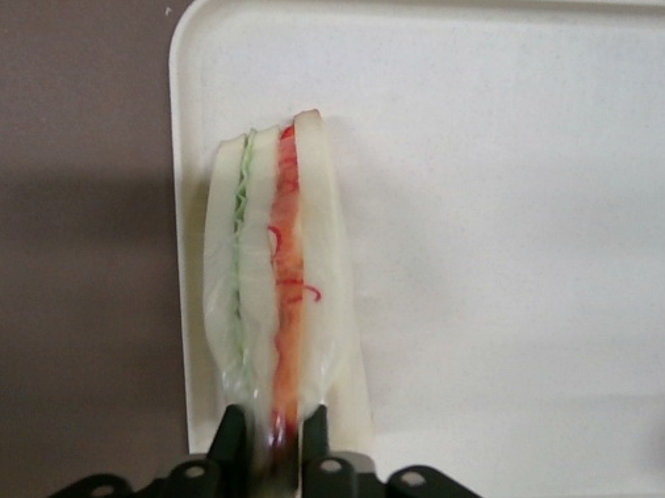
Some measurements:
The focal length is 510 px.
What is the depth value of the sandwich at pixel column 277, row 279?
About 16.0 cm
Tell me how far into the scene pixel column 601, row 432 sits, measured from the camera.
About 26.2 cm
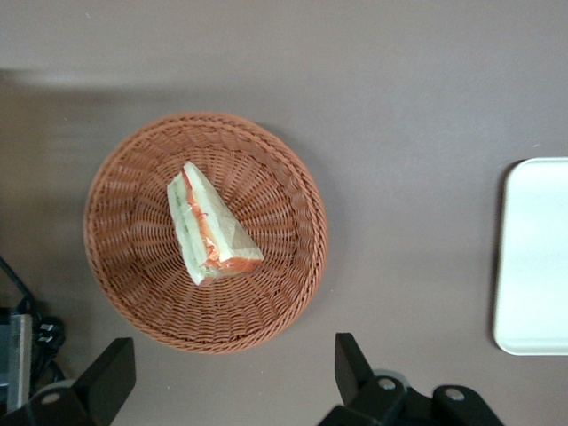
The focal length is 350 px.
What is the depth value of the basket at pixel column 124, row 265?
About 44.6 cm
Tell me how far into the scene pixel column 449, row 106 sits, measured from the camera.
About 43.0 cm
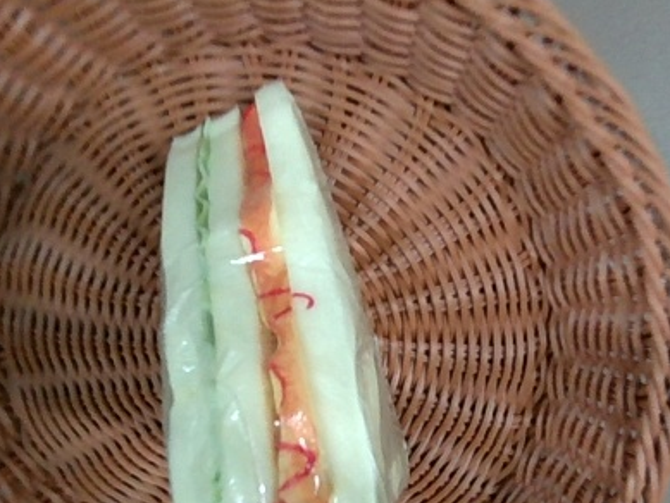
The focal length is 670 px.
What is the depth value of the round reddish-brown basket at pixel column 548, row 228?
About 24.1 cm
Tell me how far into the scene the sandwich at pixel column 272, row 398 sits, measured from the camera.
About 15.9 cm
